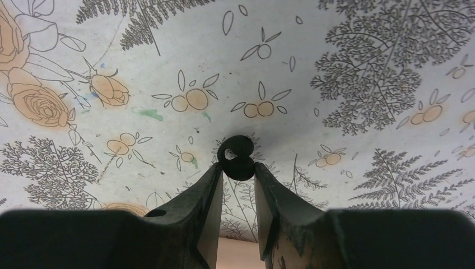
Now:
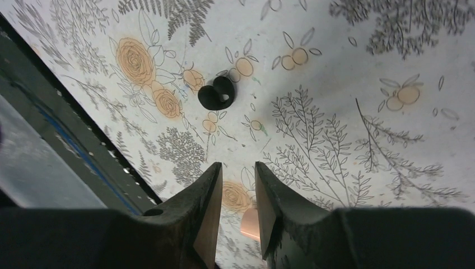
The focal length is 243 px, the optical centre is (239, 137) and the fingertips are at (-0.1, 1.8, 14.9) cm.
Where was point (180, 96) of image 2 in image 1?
[76, 103]
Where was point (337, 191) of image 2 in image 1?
[247, 215]
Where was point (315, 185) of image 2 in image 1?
[229, 210]
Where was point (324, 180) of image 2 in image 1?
[240, 207]
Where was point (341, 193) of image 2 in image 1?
[251, 217]
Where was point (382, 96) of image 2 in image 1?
[316, 156]
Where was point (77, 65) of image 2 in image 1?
out of view
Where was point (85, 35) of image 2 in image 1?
out of view
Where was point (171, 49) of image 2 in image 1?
[78, 38]
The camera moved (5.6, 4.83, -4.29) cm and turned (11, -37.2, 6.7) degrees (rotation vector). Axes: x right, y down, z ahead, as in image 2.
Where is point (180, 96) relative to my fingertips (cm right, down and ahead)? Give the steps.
Same point in image 1: (76, 103)
Lens distortion: small
Without the rotation = (76, 103) rotated by (-11, 37.2, -6.7) degrees = (254, 161)
Parallax in x = 254 - 180 = 74 px
Pixels from centre = 254 - 239 = 15 px
Depth = (focal length * move right - pixels from centre * move ahead) / parallax = (243 * 5.6 - 15 * (-4.29)) / 74 = (1360.8 - (-64.35)) / 74 = 1425.15 / 74 = 19.3 cm
Right of the camera = (x - centre x) * depth / focal length = (180 - 239) * 19.3 / 243 = -4.7 cm
Down from the camera = (y - centre y) * depth / focal length = (96 - 137) * 19.3 / 243 = -3.3 cm
Offset = (right, down, depth) - fingertips = (-4.7, -3.3, 19.3) - (-0.1, 1.8, 14.9) = (-4.6, -5.1, 4.4) cm
Would closing now pinch that exact spot? no
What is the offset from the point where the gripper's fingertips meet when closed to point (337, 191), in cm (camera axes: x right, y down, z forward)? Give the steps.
Same point in image 1: (247, 215)
Lens distortion: small
Without the rotation = (247, 215) rotated by (-11, 37.2, -6.7) degrees = (468, 295)
Parallax in x = 468 - 337 = 131 px
Pixels from centre = 468 - 239 = 229 px
Depth = (focal length * move right - pixels from centre * move ahead) / parallax = (243 * 5.6 - 229 * (-4.29)) / 131 = (1360.8 - (-982.41)) / 131 = 2343.21 / 131 = 17.9 cm
Right of the camera = (x - centre x) * depth / focal length = (337 - 239) * 17.9 / 243 = 7.2 cm
Down from the camera = (y - centre y) * depth / focal length = (191 - 137) * 17.9 / 243 = 4.0 cm
Offset = (right, down, depth) - fingertips = (7.2, 4.0, 17.9) - (-0.1, 1.8, 14.9) = (7.3, 2.2, 3.0) cm
Would closing now pinch that exact spot? no
